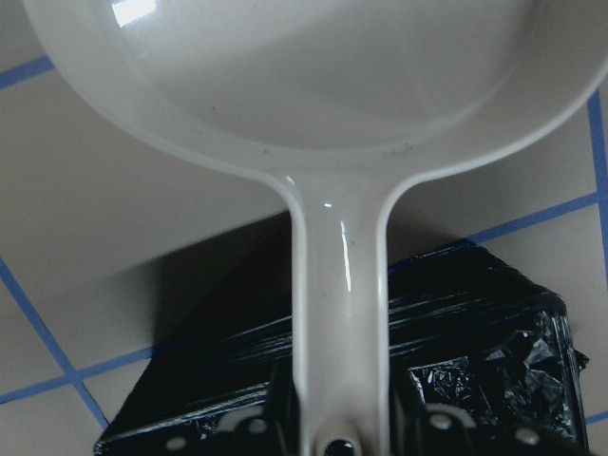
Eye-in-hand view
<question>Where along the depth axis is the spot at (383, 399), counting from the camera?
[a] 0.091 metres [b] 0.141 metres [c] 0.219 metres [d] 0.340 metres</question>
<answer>[b] 0.141 metres</answer>
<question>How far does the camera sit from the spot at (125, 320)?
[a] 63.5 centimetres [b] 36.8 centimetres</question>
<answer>[b] 36.8 centimetres</answer>
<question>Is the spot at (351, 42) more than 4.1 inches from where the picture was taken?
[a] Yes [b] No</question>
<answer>[a] Yes</answer>
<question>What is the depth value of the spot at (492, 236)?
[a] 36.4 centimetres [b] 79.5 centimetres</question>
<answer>[a] 36.4 centimetres</answer>
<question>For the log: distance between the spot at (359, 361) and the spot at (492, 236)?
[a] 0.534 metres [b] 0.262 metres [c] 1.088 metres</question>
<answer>[b] 0.262 metres</answer>
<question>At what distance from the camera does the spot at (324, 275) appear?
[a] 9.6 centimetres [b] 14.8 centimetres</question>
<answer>[b] 14.8 centimetres</answer>
